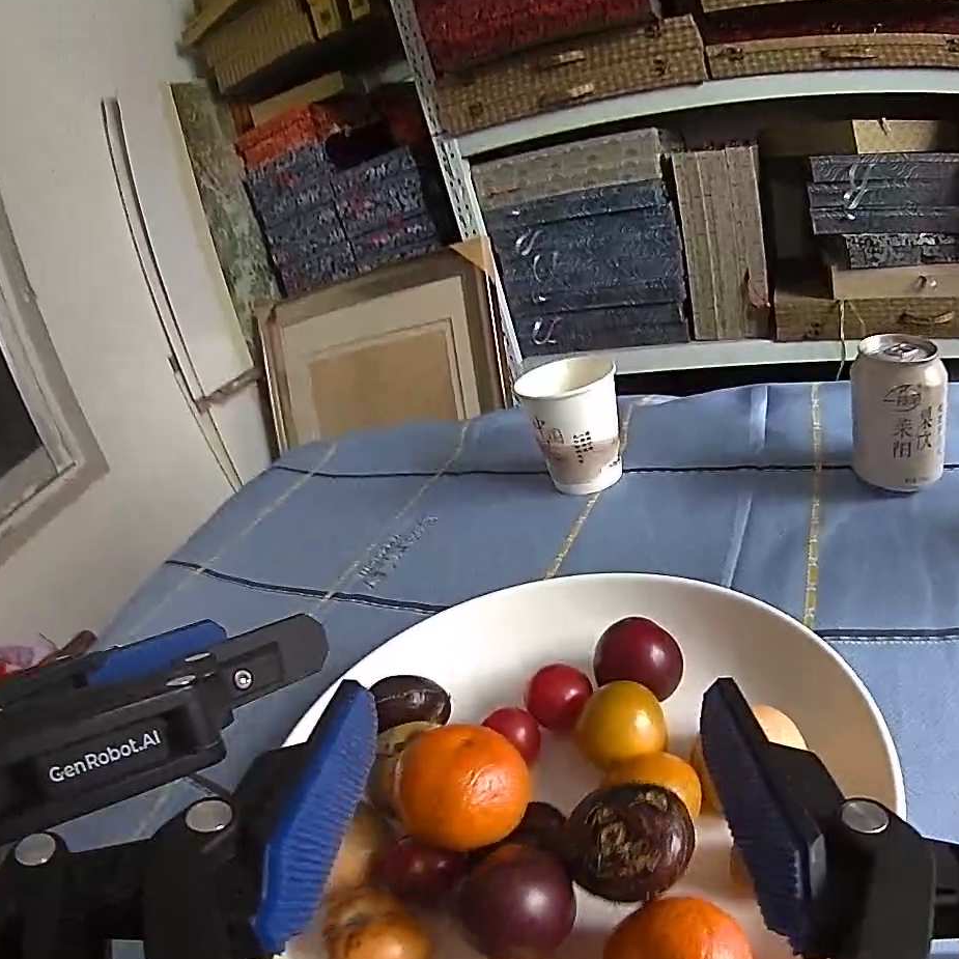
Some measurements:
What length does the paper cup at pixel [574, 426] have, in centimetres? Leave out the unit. 10.3
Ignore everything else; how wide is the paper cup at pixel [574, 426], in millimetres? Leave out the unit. 61
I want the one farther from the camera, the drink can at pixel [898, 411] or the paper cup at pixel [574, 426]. paper cup
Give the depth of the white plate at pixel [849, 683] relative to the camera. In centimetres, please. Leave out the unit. 22.4
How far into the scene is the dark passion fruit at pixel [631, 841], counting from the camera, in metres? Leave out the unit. 0.173
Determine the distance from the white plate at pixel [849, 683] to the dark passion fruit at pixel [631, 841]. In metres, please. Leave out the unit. 0.111
